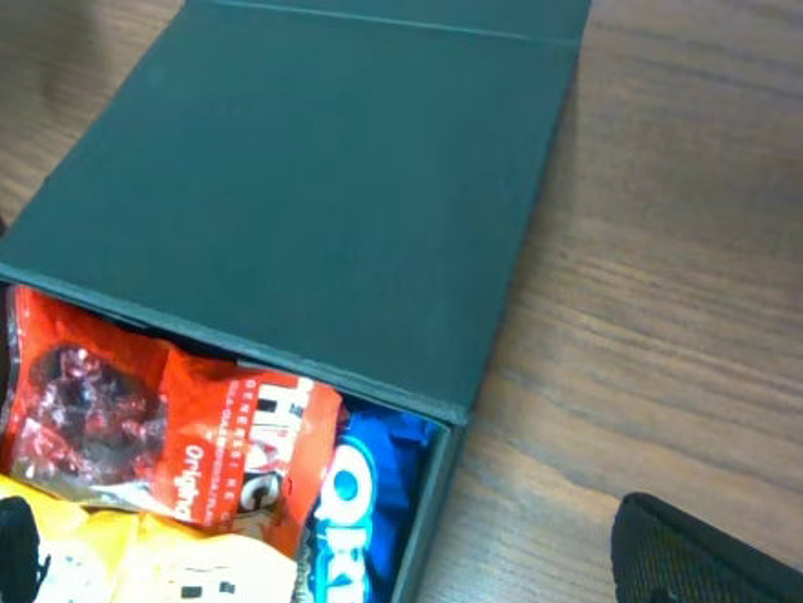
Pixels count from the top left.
What gripper opening do I need for the red snack pack at [161, 430]? Reply in plain English.
Just about 6.9 centimeters.

Please report the distance between the lens and the yellow snack pack at [157, 591]. Reply in plain English.
Roughly 21.7 centimeters from the viewpoint.

In this picture, how far from the camera is the red snack pack at [161, 430]? Reply in plain English.
Approximately 24.0 centimeters.

